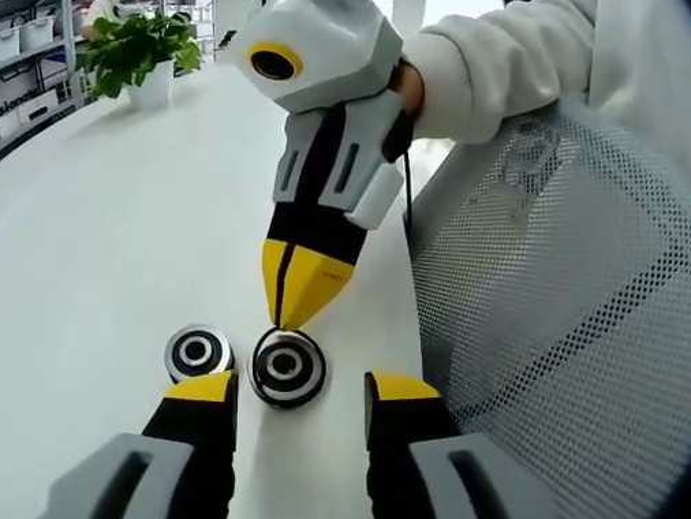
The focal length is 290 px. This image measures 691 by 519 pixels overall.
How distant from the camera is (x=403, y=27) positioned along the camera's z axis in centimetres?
396.3

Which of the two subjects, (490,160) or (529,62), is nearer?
(529,62)

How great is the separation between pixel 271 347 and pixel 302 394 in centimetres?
3.3

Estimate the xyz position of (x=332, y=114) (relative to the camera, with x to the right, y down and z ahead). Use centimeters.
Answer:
(-0.6, -8.2, 15.0)

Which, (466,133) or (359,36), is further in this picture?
(466,133)

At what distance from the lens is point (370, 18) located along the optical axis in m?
0.10

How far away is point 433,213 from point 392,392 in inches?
8.86

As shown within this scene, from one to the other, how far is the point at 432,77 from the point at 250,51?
0.384ft

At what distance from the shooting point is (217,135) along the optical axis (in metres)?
0.42

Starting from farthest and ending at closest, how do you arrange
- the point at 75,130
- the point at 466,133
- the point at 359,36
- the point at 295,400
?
the point at 75,130 > the point at 466,133 > the point at 295,400 > the point at 359,36

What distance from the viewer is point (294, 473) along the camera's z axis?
12.3 cm

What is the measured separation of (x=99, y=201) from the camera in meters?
0.26

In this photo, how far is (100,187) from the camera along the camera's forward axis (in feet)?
0.94

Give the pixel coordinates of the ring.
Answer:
(257,368)

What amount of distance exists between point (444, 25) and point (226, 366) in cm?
28.0

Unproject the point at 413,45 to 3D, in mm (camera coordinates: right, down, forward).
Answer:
(52, -145, 156)

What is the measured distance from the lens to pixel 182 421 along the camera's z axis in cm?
6.8

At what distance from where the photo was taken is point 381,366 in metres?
0.18
